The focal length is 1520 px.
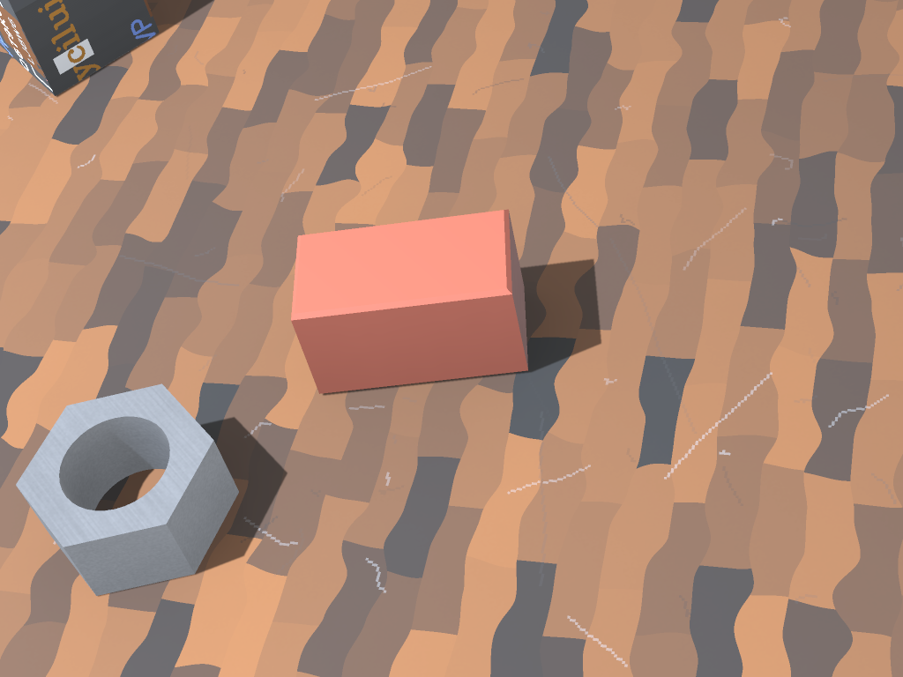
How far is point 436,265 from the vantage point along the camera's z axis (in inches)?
13.33

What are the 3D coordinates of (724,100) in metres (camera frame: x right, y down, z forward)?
(0.072, -0.062, 0.399)

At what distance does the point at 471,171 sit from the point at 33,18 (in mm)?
136

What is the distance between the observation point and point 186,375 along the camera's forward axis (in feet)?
1.212

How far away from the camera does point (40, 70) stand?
443 mm

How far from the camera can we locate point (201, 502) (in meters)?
0.328

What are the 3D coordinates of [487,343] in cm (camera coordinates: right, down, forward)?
(0.8, 0.1, 34.3)

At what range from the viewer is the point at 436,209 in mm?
391

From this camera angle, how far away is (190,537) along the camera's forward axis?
0.327 meters

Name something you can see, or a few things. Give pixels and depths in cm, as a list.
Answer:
- block (410, 302): 33.3 cm

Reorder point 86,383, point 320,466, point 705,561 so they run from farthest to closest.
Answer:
point 86,383 → point 320,466 → point 705,561

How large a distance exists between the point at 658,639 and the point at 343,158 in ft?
0.552

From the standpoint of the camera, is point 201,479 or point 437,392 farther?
point 437,392

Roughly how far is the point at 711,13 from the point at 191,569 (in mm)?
212

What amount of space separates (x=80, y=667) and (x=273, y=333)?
95mm

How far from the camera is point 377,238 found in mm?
347

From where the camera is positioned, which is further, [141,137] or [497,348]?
[141,137]

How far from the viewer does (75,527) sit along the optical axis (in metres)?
0.320
